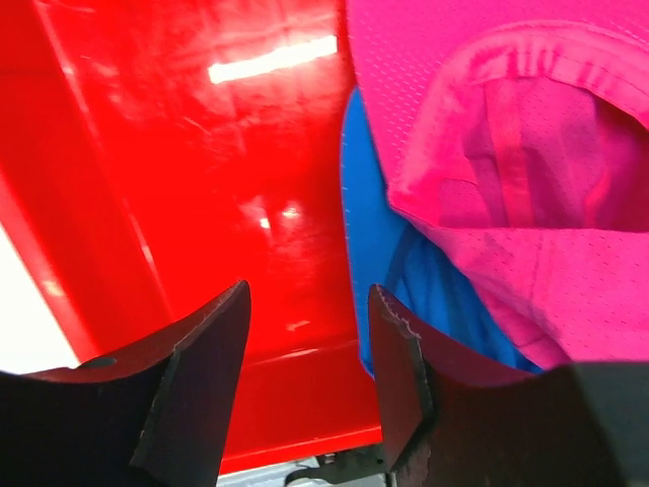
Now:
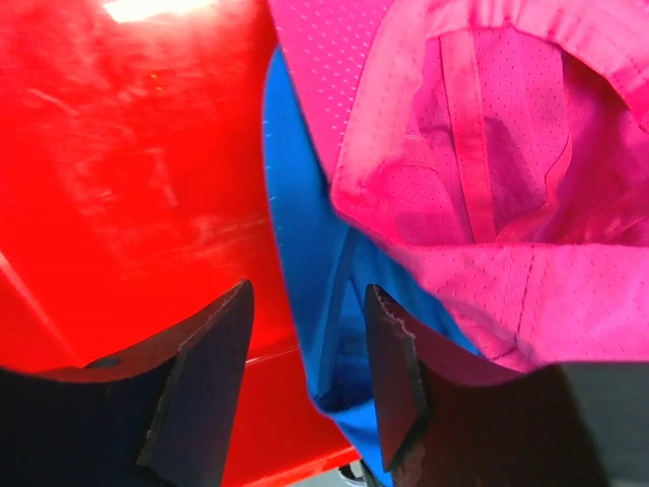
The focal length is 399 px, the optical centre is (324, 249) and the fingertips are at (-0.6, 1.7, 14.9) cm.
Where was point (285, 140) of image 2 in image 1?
[357, 157]
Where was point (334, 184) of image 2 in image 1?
[391, 186]
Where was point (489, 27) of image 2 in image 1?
[525, 76]
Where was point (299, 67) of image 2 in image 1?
[371, 100]
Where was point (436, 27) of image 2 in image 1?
[481, 77]
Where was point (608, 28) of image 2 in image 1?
[634, 77]
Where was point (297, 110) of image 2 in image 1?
[367, 131]
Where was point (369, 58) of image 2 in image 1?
[424, 96]
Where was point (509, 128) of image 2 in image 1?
[544, 156]
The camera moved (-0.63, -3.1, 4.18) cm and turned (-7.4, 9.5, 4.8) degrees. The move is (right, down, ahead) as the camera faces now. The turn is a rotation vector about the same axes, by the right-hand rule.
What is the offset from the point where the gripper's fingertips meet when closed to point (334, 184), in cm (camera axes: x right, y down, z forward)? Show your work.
Same point in image 1: (391, 186)
Lens distortion: small
Corrected for the turn = (391, 186) rotated by (7.4, -9.5, -4.8) degrees = (317, 130)
Parallax in y = 130 - 184 = -54 px
Pixels from centre = 130 - 249 = -119 px
Depth = (focal length · move down - pixels from centre · move ahead) / parallax = (399 · (-3.1) - (-119) · 4.18) / (-54) = (-1236.9 - (-497.42)) / (-54) = -739.48 / (-54) = 13.7 cm
Right of the camera = (x - centre x) · depth / focal length = (334 - 324) · 13.7 / 399 = 0.3 cm
Down from the camera = (y - centre y) · depth / focal length = (184 - 249) · 13.7 / 399 = -2.2 cm
Offset = (right, down, depth) - fingertips = (0.3, -2.2, 13.7) - (-0.6, 1.7, 14.9) = (0.9, -3.9, -1.2) cm
Would closing now pinch that exact spot? no
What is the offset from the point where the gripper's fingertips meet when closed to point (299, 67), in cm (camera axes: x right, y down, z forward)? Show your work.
Same point in image 1: (371, 100)
Lens distortion: small
Corrected for the turn = (371, 100) rotated by (7.4, -9.5, -4.8) degrees = (290, 38)
Parallax in y = 38 - 67 = -29 px
Pixels from centre = 38 - 249 = -211 px
Depth = (focal length · move down - pixels from centre · move ahead) / parallax = (399 · (-3.1) - (-211) · 4.18) / (-29) = (-1236.9 - (-881.98)) / (-29) = -354.92 / (-29) = 12.2 cm
Right of the camera = (x - centre x) · depth / focal length = (299 - 324) · 12.2 / 399 = -0.8 cm
Down from the camera = (y - centre y) · depth / focal length = (67 - 249) · 12.2 / 399 = -5.6 cm
Offset = (right, down, depth) - fingertips = (-0.8, -5.6, 12.2) - (-0.6, 1.7, 14.9) = (-0.2, -7.3, -2.7) cm
Would closing now pinch that exact spot? no
